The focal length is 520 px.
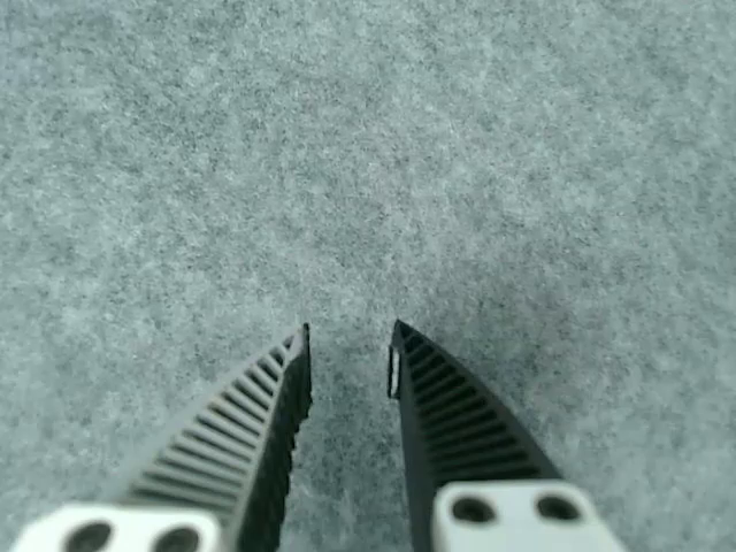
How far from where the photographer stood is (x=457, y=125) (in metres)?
0.17

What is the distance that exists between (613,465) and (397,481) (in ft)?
0.23

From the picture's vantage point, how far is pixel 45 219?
0.501 feet

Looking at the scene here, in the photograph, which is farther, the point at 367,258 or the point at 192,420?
the point at 367,258

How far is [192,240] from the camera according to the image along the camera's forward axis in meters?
0.16

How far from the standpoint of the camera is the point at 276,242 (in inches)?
6.33

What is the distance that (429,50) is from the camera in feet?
0.55

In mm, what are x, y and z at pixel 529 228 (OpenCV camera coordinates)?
(54, -13, 167)

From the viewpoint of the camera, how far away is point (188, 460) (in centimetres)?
8.2

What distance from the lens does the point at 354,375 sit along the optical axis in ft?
0.52

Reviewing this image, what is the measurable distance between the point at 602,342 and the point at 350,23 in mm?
129

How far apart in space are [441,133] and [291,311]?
73mm

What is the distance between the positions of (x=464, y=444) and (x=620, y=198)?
0.12 meters

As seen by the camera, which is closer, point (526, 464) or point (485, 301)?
point (526, 464)

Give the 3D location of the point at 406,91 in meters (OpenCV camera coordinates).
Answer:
(0.015, -0.056, 0.166)

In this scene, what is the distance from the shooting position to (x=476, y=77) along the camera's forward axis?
0.550 ft

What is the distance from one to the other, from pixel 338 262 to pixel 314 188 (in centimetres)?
2.5

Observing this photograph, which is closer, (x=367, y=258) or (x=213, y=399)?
(x=213, y=399)

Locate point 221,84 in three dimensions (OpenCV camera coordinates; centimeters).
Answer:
(-4.3, -5.6, 16.1)

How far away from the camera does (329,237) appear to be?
0.16m
